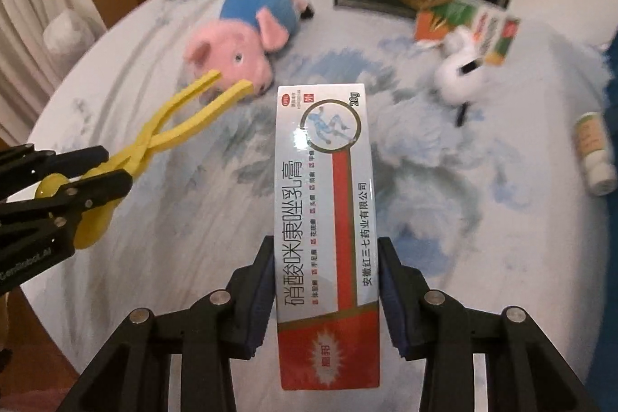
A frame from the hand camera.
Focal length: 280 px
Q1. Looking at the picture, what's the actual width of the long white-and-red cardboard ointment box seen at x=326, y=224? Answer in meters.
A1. 0.04 meters.

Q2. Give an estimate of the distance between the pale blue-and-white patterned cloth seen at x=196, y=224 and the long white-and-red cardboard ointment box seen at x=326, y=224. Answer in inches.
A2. 7 inches.

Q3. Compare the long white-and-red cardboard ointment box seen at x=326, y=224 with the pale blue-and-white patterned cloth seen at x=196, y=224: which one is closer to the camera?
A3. The long white-and-red cardboard ointment box.

